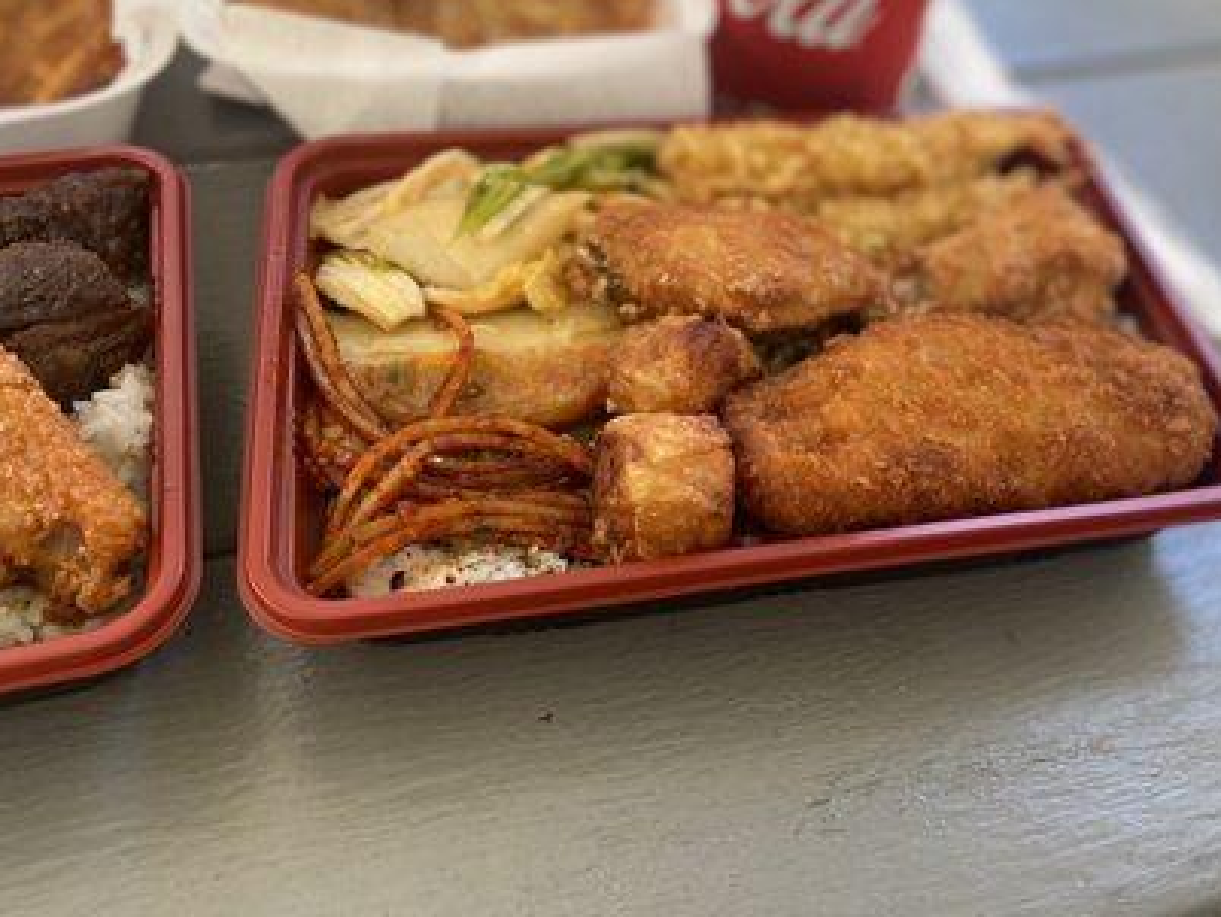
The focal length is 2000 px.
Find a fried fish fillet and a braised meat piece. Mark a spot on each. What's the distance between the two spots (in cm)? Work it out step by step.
Fried fish fillet: pixel (967, 423), depth ≈ 43.8 cm
Braised meat piece: pixel (83, 350), depth ≈ 43.0 cm
Offset across the image ≈ 19.1 cm
Depth offset = 43.8 - 43.0 = 0.8 cm
Straight-line distance = √(offset across the image² + depth offset²) = √(19.1² + 0.8²) = 19.1 cm
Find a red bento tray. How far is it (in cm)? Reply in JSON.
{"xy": [666, 575], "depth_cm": 40.7}
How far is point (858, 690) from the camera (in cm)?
43.6
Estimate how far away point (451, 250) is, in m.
0.472
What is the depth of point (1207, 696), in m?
0.449
